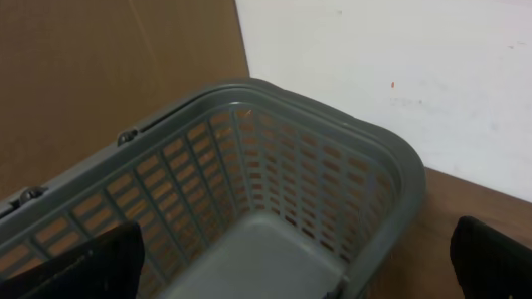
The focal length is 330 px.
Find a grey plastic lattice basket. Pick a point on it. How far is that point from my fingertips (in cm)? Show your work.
Where the fingertips would meet: pixel (293, 233), depth ≈ 9.5 cm
Grey plastic lattice basket: pixel (270, 188), depth ≈ 50.2 cm
Forward = object depth - fingertip depth = 50.2 - 9.5 = 40.7 cm
Right of the fingertips ≈ -4.0 cm
Down from the fingertips ≈ 7.4 cm
Total distance = √(forward² + right² + down²) = √(40.7² + (-4.0)² + 7.4²) = 41.6 cm
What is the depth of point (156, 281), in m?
0.441
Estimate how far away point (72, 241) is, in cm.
33.7
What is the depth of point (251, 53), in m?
0.767
